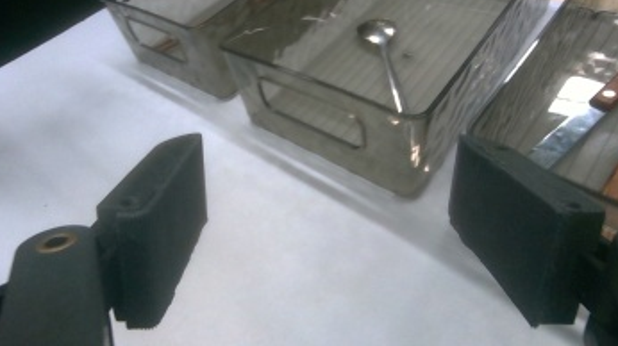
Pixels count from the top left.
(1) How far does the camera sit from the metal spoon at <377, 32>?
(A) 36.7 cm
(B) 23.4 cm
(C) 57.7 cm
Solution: (A) 36.7 cm
